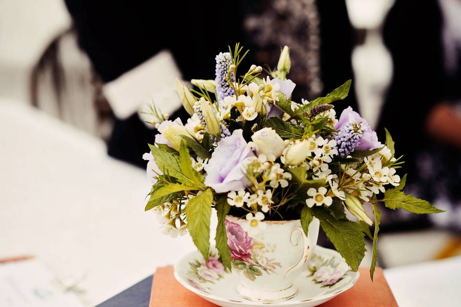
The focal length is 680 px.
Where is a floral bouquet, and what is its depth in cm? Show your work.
Location: (271, 161)
Edge pixels: (155, 140), (439, 209)
Size in the image = √((439 − 155)² + (209 − 140)²) = 292 px
Actual size ≈ 24.4 cm
Distance from the camera = focal length × actual size ÷ size in the image = 680 × 24.4 ÷ 292 = 56.8 cm
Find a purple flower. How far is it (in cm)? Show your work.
Location: (229, 164)
Edge pixels: (219, 192), (241, 129)
Size in the image = √((241 − 219)² + (192 − 129)²) = 67 px
Actual size ≈ 5.4 cm
Distance from the camera = focal length × actual size ÷ size in the image = 680 × 5.4 ÷ 67 = 54.8 cm
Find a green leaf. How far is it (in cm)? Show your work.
Location: (374, 239)
Edge pixels: (372, 279), (375, 204)
Size in the image = √((375 − 372)² + (279 − 204)²) = 75 px
Actual size ≈ 6.4 cm
Distance from the camera = focal length × actual size ÷ size in the image = 680 × 6.4 ÷ 75 = 58.0 cm
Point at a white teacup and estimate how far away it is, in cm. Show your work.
Location: (269, 255)
Edge pixels: (232, 273), (319, 225)
Size in the image = √((319 − 232)² + (273 − 225)²) = 99 px
Actual size ≈ 8.6 cm
Distance from the camera = focal length × actual size ÷ size in the image = 680 × 8.6 ÷ 99 = 59.1 cm
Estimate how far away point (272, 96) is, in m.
0.582
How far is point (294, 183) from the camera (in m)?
0.564
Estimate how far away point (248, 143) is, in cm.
54.3
